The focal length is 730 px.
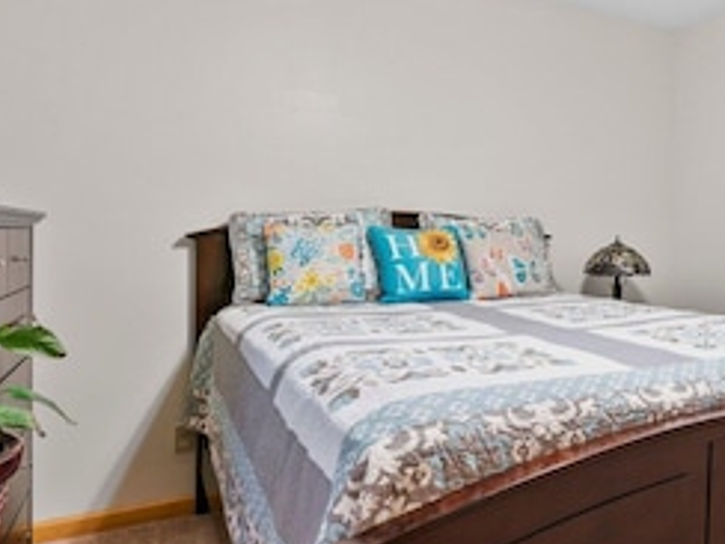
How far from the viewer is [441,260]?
3113 mm

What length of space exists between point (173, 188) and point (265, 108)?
499 mm

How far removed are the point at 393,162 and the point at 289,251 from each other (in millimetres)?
772

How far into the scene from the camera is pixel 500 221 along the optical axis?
3551 mm

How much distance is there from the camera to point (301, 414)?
164 cm

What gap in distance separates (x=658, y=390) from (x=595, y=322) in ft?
2.85

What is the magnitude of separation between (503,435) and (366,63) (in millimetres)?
2530

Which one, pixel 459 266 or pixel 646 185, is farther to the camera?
pixel 646 185

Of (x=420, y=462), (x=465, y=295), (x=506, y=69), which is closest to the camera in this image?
(x=420, y=462)

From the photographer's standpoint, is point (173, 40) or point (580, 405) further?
point (173, 40)

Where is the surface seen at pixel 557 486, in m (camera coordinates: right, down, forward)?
(0.36, 0.39, 1.30)

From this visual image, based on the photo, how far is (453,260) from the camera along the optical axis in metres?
3.13

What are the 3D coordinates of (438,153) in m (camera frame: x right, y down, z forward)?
(0.40, -0.59, 3.62)

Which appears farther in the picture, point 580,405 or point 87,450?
point 87,450

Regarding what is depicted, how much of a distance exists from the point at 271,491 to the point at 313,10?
233 centimetres

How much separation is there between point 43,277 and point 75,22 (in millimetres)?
964

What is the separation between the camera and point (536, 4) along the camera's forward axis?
3763 millimetres

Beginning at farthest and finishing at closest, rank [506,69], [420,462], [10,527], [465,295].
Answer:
[506,69] > [465,295] > [10,527] > [420,462]

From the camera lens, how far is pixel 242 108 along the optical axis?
10.9ft

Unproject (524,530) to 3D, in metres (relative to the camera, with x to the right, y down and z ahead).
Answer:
(0.30, 0.46, 1.29)

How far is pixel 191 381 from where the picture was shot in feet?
10.7

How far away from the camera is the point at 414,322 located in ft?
8.15

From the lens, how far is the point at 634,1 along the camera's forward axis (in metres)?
3.64
